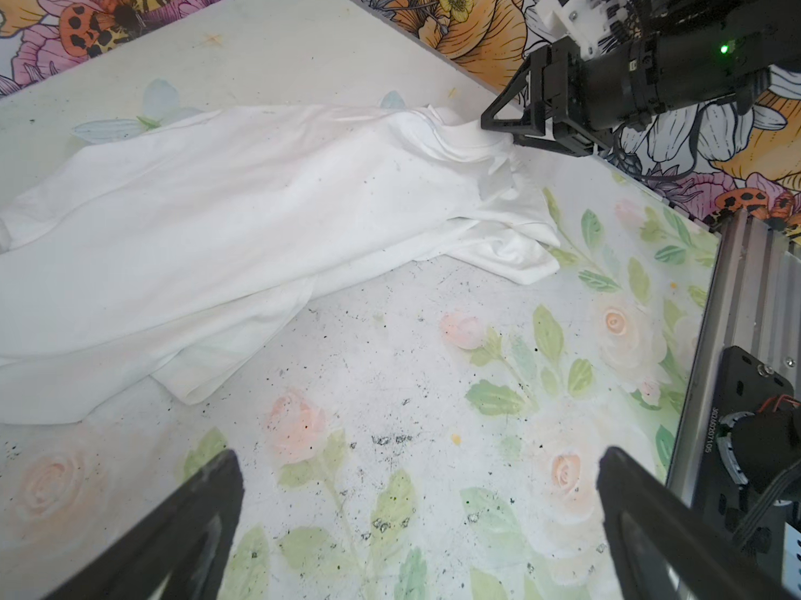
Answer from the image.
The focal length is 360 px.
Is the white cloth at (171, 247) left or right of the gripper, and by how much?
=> Around 21.5 cm to the left.
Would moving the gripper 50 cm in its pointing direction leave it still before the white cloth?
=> nope
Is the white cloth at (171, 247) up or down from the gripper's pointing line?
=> The gripper should go down.
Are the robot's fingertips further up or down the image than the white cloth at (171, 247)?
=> In the image, the robot's fingertips appear further down.
